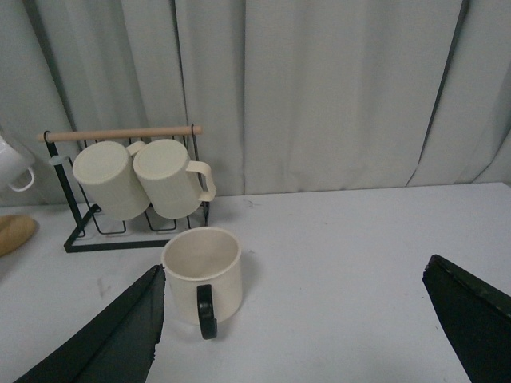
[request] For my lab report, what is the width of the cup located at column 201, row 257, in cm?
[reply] 8.1 cm
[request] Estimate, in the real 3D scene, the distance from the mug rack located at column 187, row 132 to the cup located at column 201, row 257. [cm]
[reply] 19.1 cm
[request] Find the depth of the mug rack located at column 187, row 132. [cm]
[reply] 48.6 cm
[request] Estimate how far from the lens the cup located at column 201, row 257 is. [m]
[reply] 0.440 m
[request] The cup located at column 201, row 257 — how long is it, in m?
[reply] 0.118 m
